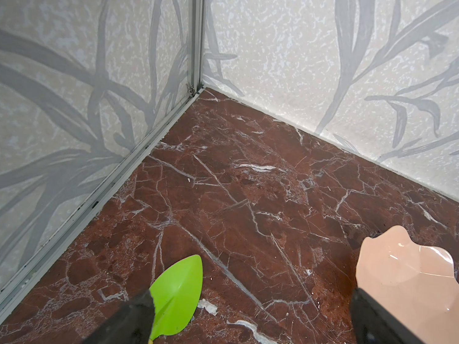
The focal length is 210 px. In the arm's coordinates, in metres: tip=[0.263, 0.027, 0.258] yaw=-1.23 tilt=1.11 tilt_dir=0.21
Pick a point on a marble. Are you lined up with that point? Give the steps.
Marble: pixel (243, 193)
Spot straight below the gripper: (205, 331)
Error right in the picture ≈ 0.051 m
Error up in the picture ≈ 0.222 m
Picture right, in the arm's axes = (cos(yaw), sin(yaw)) = (cos(-1.23), sin(-1.23)) = (0.334, -0.942)
Picture up, in the arm's axes = (-sin(yaw), cos(yaw)) = (0.942, 0.334)
Move = error right × picture right + error up × picture up = 0.051 × (0.334, -0.942) + 0.222 × (0.942, 0.334) = (0.226, 0.026) m
Target = tip + move = (0.263, 0.027) + (0.226, 0.026) = (0.489, 0.053) m
Length of the move = √(0.226² + 0.026²) = 0.227 m
Lined up (within 0.02 m)? 0.227 ≥ 0.02, so no
